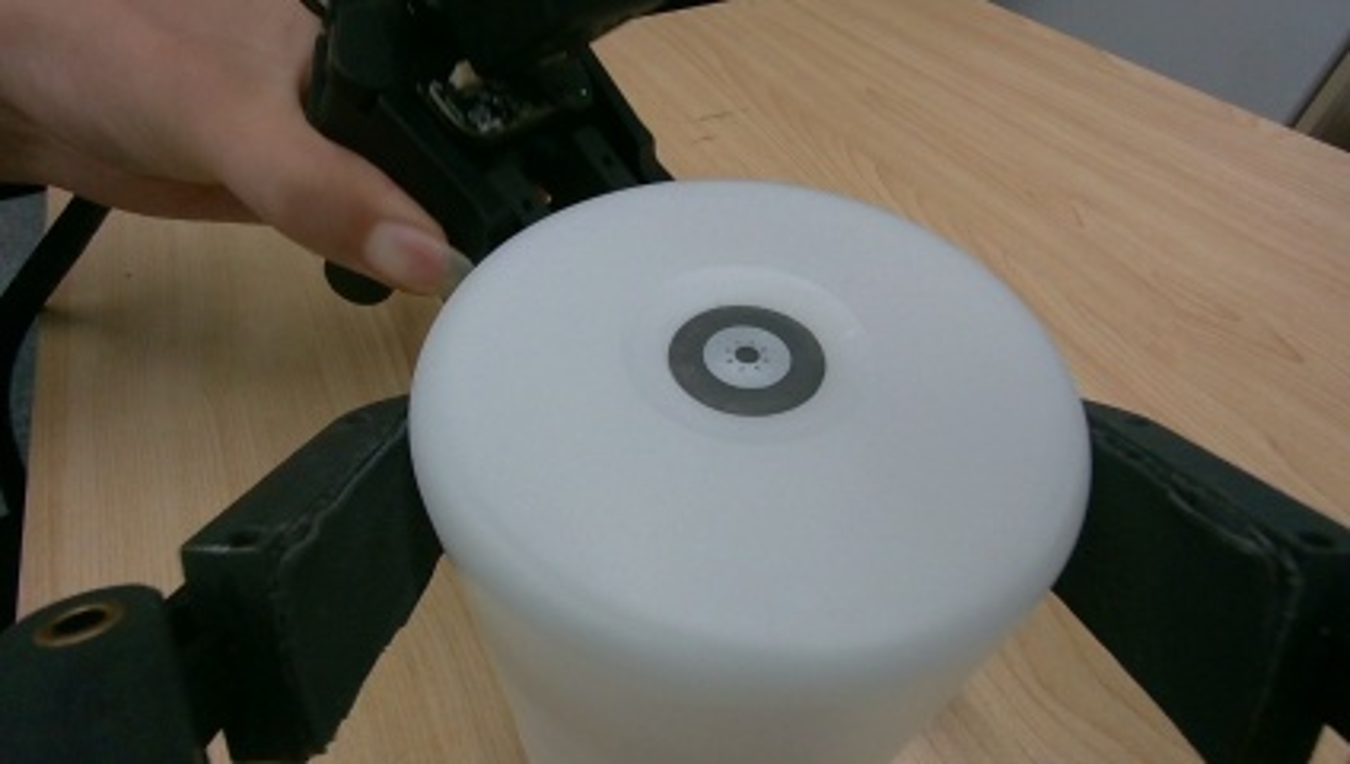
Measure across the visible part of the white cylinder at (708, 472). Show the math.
Actual span ≈ 6.6 cm
Edge pixels: (418, 472), (1087, 472)
Span in pixels = 1087 - 418 = 669 px
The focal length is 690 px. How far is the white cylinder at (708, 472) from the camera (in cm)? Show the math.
Depth = focal length · actual span / span in pixels = 690 · 6.6 / 669 = 6.8 cm
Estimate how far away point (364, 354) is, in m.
0.253
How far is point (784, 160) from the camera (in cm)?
35.2
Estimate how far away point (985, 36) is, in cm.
46.8
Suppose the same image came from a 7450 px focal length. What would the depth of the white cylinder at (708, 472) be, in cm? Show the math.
Depth = focal length · actual span / span in pixels = 7450 · 6.6 / 669 = 73.5 cm
